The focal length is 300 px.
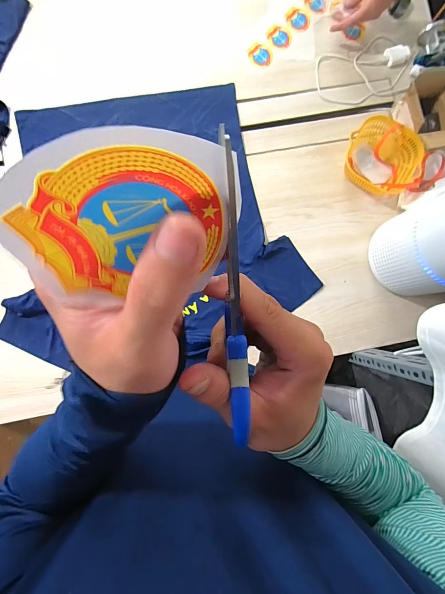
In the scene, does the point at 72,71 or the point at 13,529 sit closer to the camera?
the point at 13,529

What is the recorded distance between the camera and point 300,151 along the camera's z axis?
2.503ft

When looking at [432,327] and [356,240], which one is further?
[356,240]

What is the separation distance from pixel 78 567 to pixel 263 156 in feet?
2.617

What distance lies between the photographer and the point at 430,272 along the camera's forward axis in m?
0.578

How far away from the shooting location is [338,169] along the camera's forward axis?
0.762 meters

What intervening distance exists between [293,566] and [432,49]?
1086mm

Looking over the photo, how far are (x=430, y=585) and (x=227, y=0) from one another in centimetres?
114.1

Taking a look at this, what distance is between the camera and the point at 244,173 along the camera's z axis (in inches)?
29.44

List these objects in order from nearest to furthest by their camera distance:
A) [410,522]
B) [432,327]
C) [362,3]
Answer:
[410,522] → [432,327] → [362,3]

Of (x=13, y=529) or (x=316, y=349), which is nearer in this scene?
(x=316, y=349)

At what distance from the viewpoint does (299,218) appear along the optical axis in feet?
2.502

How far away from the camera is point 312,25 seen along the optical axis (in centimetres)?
78.5

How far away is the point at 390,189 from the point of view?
0.749 m

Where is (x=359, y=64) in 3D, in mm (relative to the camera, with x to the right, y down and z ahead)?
(355, -603, 788)

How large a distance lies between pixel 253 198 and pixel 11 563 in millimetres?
718

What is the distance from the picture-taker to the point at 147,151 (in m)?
0.086

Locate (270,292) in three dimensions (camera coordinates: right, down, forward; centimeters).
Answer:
(11.6, -1.1, 73.0)

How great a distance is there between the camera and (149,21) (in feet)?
2.567

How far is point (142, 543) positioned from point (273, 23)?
1.065m

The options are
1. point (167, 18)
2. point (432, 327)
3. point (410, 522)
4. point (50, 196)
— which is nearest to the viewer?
point (50, 196)

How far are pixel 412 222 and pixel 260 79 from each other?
1.704 feet

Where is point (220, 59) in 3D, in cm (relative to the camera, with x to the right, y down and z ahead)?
(-0.4, -60.2, 77.1)
